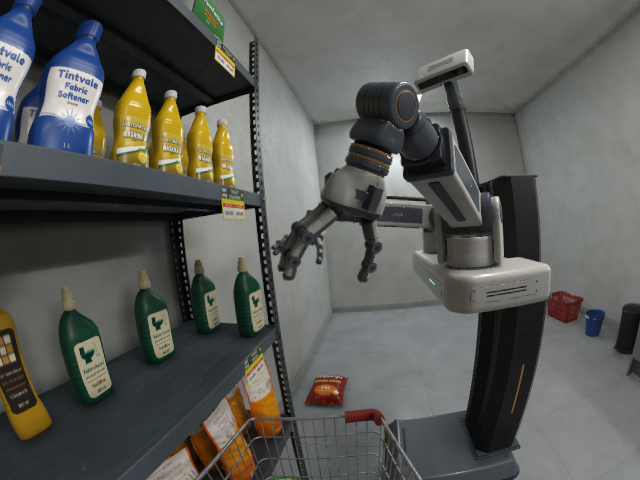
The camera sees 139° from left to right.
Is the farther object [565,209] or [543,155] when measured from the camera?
[543,155]

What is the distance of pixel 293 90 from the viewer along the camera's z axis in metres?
2.486

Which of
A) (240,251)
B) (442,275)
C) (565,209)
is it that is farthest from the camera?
(565,209)

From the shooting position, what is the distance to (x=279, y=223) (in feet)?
6.210

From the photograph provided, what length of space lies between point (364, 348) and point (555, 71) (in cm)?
367.7

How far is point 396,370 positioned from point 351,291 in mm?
1711

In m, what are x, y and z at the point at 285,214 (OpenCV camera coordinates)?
(-0.270, -0.199, 2.045)

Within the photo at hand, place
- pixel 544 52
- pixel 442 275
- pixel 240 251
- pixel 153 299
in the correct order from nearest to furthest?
pixel 153 299 < pixel 442 275 < pixel 240 251 < pixel 544 52

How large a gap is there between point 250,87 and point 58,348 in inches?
35.23

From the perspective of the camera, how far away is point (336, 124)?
3.468m

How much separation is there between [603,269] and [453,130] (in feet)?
8.648

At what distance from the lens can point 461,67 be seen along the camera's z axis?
0.616 m

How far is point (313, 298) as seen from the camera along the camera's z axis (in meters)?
2.686

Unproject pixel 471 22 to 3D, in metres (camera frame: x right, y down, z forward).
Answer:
(1.174, -1.685, 1.303)

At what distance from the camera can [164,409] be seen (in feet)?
1.051

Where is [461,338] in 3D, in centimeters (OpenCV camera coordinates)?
(139.6, 97.2, 221.9)

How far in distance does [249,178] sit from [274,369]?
117.7cm

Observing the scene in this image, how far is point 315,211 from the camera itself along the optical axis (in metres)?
0.340

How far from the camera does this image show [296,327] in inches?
80.32

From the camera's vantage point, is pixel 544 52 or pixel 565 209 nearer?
pixel 544 52

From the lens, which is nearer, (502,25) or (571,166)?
(502,25)

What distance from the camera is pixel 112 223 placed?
55.5 cm

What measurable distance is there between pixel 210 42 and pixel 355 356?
2437 millimetres
